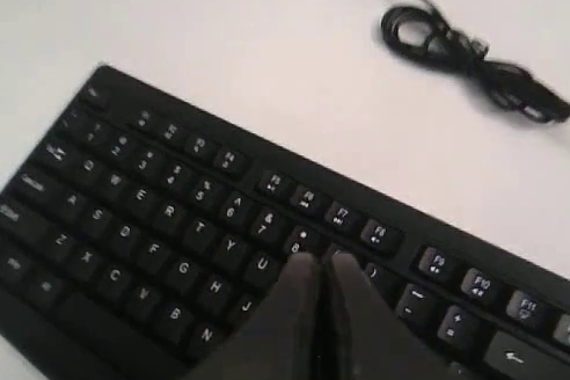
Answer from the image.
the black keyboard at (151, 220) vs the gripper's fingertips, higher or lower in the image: higher
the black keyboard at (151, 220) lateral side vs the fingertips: left
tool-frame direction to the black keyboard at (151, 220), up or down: down
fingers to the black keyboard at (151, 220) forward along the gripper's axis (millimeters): 154
